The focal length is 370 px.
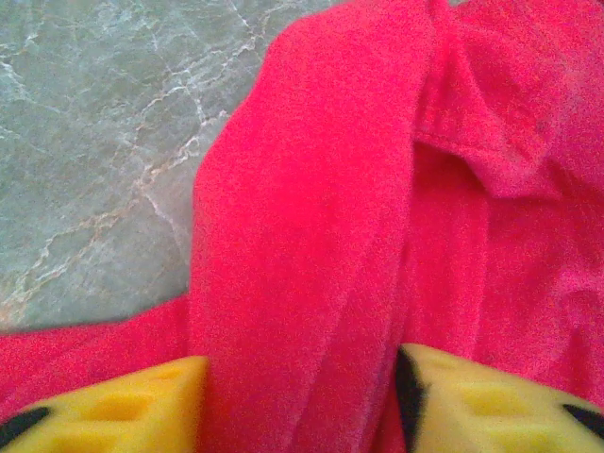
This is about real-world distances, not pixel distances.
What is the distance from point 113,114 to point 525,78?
137mm

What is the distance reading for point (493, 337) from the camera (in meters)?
0.13

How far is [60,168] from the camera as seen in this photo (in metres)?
0.13

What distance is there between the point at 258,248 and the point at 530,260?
106 millimetres

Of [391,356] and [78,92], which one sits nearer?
[391,356]

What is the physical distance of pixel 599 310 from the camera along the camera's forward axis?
138 millimetres

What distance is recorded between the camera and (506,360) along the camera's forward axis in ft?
0.42

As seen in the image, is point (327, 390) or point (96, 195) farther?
point (96, 195)

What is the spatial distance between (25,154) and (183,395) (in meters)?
0.10

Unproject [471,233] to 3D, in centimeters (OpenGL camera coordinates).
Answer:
(6.1, -0.2, -13.0)

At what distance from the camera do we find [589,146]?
0.13m

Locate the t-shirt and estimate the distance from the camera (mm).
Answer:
[302, 236], 89 mm

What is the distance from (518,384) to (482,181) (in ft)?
0.25

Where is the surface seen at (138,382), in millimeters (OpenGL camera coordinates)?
(-32, -31, -75)

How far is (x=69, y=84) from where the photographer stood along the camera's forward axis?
4.96 inches

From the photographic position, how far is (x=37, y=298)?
125 mm

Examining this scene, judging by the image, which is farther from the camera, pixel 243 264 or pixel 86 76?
pixel 86 76

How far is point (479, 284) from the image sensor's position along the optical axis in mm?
125
